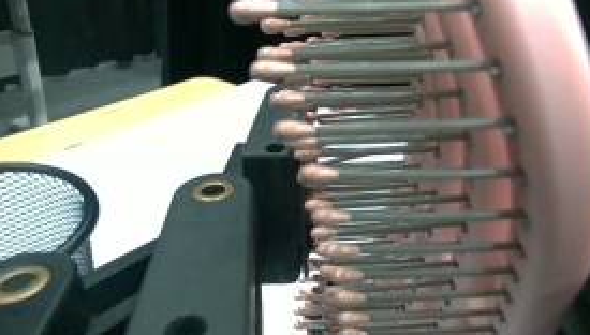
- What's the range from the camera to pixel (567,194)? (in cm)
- 5.4 cm
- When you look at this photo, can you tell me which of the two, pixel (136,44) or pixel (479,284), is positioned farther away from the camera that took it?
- pixel (136,44)
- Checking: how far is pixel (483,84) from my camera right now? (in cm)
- 6.1 cm
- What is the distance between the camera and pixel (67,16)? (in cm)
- 214.7 cm
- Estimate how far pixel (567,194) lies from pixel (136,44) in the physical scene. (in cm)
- 261.0 cm
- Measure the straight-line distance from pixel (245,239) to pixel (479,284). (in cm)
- 3.7 cm
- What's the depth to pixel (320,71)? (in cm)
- 7.1 cm
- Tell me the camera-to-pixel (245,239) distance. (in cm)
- 6.7 cm
